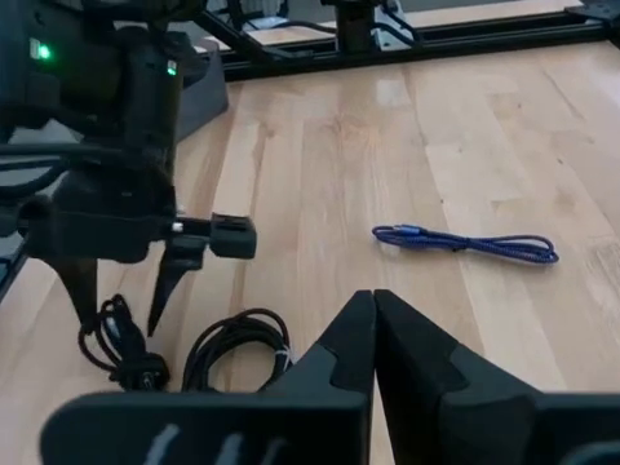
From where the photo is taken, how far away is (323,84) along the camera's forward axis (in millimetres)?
588

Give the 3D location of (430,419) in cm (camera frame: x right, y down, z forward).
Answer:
(1.8, 2.7, 6.0)

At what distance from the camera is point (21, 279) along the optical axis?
0.41 m

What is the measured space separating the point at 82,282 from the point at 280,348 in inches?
5.72

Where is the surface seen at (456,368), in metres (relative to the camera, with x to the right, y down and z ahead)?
(0.023, 0.021, 0.064)

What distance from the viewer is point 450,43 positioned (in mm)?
587

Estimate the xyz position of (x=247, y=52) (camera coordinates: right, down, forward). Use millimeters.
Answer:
(-90, -261, 611)

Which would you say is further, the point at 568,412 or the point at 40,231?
the point at 40,231

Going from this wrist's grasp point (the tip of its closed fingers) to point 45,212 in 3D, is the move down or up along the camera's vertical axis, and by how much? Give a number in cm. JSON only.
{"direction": "up", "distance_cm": 3.2}

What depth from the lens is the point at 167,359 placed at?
326mm

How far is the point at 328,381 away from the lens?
0.06 m

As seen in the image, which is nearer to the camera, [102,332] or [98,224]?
[98,224]

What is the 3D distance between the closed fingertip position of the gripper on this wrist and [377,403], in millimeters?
190

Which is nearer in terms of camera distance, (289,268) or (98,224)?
(98,224)

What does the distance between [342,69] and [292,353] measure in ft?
1.47

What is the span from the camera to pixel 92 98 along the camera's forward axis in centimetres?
22.3

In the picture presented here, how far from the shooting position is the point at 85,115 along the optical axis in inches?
8.86

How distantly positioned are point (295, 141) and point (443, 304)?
0.897 feet

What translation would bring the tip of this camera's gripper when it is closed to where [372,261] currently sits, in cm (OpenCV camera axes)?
(3.9, 0.6, 25.4)

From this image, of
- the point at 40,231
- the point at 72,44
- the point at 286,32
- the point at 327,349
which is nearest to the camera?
the point at 327,349

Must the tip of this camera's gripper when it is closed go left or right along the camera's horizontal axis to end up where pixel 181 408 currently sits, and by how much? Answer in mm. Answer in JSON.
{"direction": "left", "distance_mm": 27}

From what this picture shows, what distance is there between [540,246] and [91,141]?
0.34 meters

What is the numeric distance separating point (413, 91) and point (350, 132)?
11.9 cm

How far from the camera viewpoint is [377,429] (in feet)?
0.88

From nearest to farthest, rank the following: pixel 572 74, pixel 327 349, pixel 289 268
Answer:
pixel 327 349 → pixel 289 268 → pixel 572 74

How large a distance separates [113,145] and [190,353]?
6.06 inches

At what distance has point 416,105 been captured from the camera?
0.52 meters
